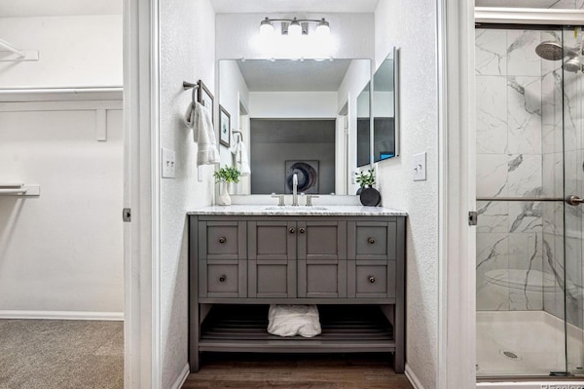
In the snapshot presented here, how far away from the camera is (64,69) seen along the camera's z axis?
2.36 meters

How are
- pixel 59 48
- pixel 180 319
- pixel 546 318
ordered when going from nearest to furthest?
pixel 180 319
pixel 546 318
pixel 59 48

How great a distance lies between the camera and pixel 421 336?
150 centimetres

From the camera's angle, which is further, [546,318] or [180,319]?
[546,318]

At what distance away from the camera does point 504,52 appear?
2.06m

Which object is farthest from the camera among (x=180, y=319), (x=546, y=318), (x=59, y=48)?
(x=59, y=48)

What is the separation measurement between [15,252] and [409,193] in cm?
298

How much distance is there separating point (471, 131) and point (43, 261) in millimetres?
3052

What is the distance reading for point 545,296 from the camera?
2.03m

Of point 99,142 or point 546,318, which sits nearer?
point 546,318

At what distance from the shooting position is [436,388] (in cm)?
133

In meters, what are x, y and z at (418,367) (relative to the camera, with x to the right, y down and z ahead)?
(0.63, 0.86, 1.54)

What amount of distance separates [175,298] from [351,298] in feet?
3.06

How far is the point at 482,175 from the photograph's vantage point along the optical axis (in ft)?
7.05

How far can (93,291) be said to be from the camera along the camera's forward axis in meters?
2.43

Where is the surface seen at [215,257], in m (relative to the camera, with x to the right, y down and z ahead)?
(-0.42, 0.35, 1.70)

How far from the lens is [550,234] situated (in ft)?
6.72

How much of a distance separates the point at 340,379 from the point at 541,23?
231 centimetres

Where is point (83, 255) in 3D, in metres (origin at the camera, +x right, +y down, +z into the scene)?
(-1.65, 0.48, 2.42)

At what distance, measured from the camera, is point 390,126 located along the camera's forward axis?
1.94m

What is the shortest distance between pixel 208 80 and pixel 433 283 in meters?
1.92

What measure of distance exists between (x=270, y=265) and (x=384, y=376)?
85 cm
